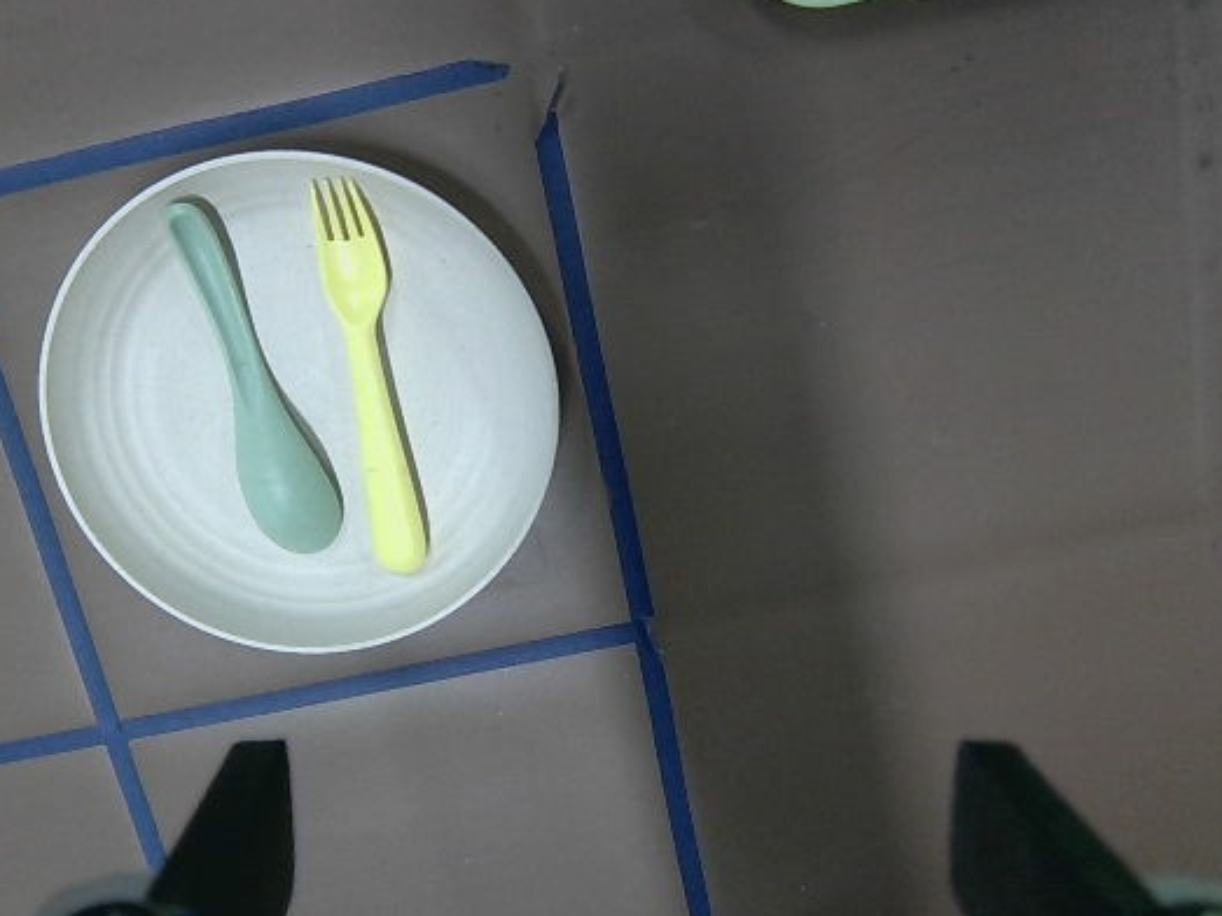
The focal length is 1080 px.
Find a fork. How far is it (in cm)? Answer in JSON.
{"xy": [349, 239], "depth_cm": 41.3}
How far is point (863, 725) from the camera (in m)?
0.470
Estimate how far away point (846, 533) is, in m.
0.449
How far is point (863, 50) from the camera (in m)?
0.404
